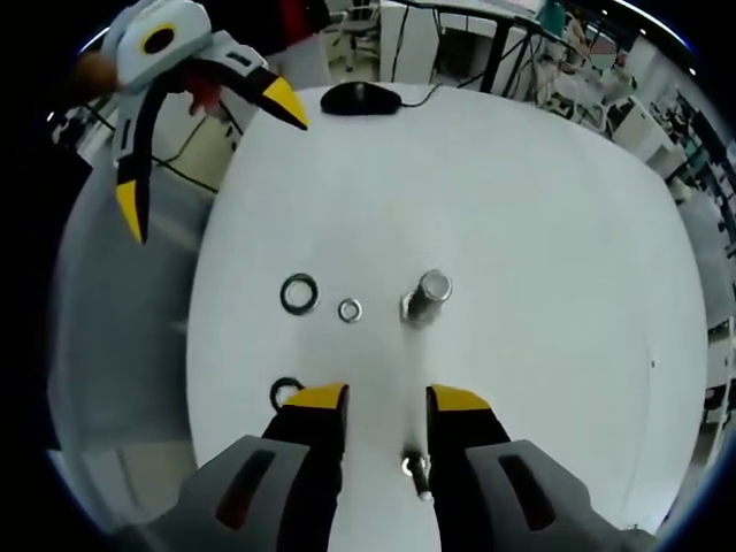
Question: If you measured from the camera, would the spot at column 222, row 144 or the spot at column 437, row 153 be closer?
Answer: the spot at column 437, row 153

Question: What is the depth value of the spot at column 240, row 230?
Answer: 21.9 centimeters

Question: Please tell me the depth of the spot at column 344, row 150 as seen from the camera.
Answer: 24.8 centimeters

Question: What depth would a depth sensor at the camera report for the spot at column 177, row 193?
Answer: 19.0 centimeters

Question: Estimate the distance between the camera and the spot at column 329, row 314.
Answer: 19.2 centimeters

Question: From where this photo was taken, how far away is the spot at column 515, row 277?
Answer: 20.0 centimeters

